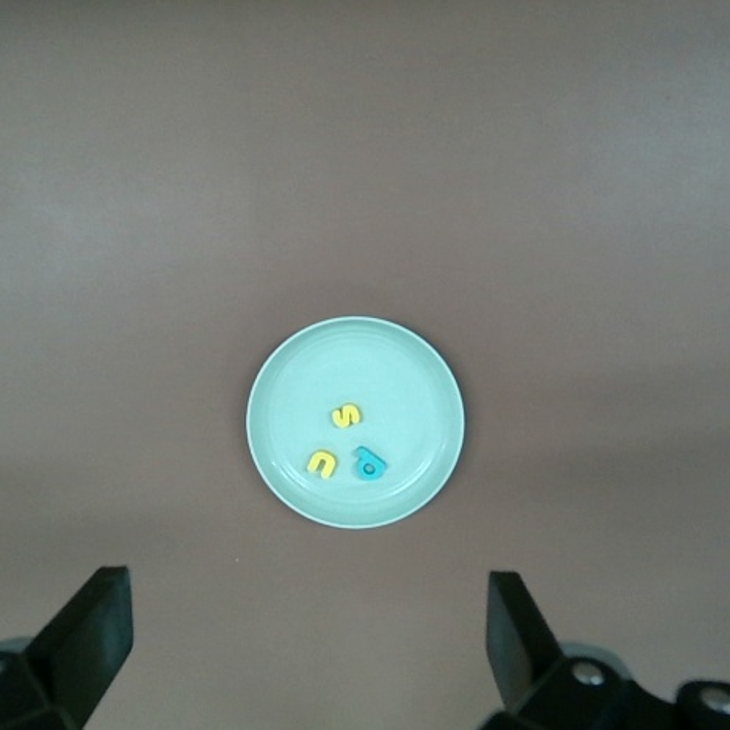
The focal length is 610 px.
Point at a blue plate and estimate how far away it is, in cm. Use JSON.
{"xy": [345, 470], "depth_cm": 57.8}
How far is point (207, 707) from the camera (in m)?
0.625
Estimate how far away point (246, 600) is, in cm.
60.7
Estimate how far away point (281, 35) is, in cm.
53.0
